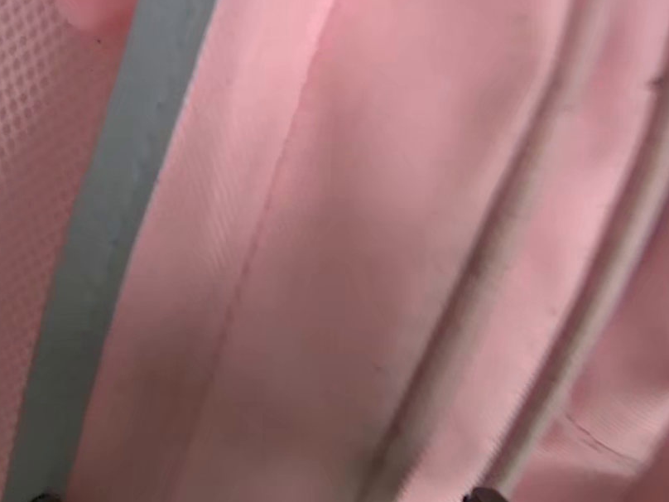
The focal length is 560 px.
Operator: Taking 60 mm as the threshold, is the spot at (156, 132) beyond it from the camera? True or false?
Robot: true
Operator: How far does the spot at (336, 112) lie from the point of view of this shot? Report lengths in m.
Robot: 0.080 m
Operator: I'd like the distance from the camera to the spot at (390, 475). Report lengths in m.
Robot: 0.107 m
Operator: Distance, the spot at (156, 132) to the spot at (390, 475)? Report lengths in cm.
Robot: 7.2 cm
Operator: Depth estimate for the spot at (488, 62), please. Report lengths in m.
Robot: 0.077 m
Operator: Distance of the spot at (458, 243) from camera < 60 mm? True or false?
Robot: false
